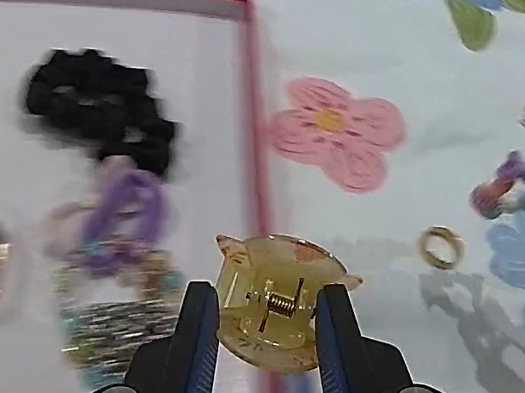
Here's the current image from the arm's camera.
**Question:** In which direction, left or right, would the black scrunchie located at (102, 107) need to slide to be horizontally centred in this wrist-camera image?
[a] right [b] left
**Answer:** a

**Question:** Is the 3 centimeters opening of the gripper too small for the black scrunchie located at (102, 107)?
[a] Yes [b] No
**Answer:** a

